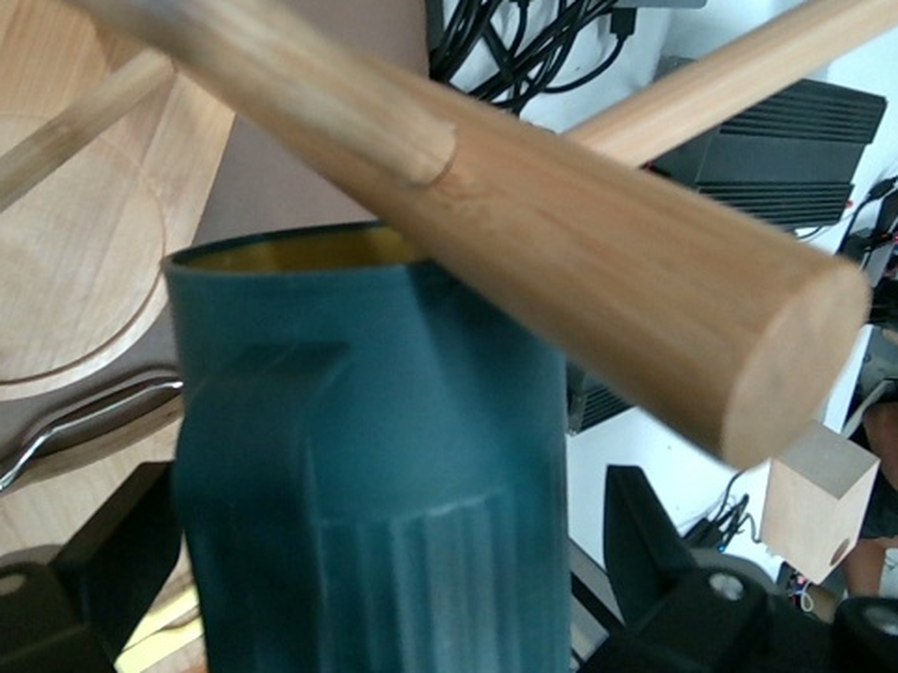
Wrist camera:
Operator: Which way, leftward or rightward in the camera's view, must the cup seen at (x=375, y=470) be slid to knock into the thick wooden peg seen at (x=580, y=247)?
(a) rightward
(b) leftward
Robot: a
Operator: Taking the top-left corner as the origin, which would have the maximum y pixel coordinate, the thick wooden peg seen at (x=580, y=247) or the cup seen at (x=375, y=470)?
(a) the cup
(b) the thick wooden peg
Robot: a
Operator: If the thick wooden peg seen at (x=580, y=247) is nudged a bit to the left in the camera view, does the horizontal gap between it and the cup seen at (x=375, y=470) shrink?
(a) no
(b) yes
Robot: b
